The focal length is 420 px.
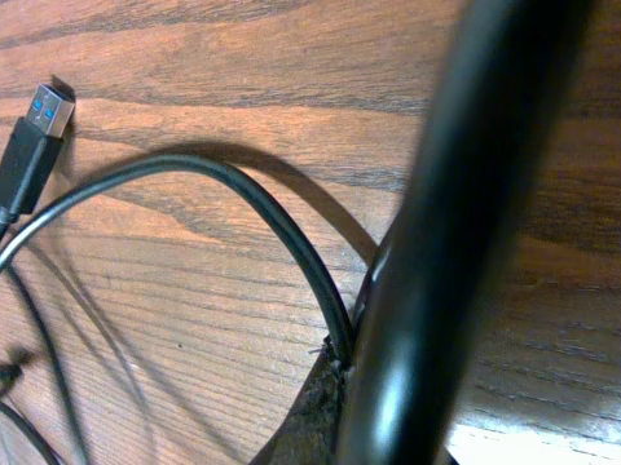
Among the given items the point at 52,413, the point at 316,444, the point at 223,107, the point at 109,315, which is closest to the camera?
the point at 316,444

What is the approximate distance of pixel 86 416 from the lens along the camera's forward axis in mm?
201

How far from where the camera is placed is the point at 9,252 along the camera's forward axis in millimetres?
158

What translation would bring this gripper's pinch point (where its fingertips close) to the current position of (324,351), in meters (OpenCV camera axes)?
(-0.005, -0.007, 0.002)

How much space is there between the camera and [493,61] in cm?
6.0

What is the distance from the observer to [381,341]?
8.2 centimetres

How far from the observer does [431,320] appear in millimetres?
76

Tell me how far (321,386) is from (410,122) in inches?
2.03

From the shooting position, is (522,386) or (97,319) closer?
(522,386)

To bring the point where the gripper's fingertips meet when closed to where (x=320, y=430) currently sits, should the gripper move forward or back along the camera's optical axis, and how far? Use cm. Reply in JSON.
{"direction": "back", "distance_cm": 3.0}

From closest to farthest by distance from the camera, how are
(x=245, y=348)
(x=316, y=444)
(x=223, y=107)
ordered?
(x=316, y=444) < (x=223, y=107) < (x=245, y=348)

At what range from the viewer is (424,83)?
0.232 ft

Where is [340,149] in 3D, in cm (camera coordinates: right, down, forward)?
(0.6, -1.7, 8.4)

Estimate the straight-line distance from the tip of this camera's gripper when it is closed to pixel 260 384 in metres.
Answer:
0.036

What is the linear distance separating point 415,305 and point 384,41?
4.8 cm

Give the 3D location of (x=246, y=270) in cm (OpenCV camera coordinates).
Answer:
(-1.6, 1.0, 11.1)

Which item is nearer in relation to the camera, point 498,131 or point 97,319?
point 498,131

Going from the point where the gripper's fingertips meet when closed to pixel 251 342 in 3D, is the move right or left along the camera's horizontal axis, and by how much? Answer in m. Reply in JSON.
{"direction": "left", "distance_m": 0.024}

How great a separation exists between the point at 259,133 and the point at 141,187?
0.049 meters

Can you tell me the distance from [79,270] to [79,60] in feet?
0.249

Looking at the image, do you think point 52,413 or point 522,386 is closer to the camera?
point 522,386

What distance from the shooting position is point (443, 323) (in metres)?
0.075

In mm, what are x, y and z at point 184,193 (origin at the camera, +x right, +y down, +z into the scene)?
(-33, -11, 116)

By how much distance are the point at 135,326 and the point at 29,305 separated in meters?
0.081

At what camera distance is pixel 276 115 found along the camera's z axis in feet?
0.299

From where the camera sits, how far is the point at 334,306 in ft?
0.277
